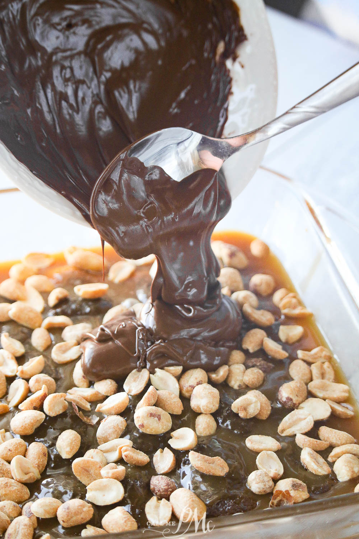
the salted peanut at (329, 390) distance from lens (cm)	28.2
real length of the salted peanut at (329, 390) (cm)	1.5
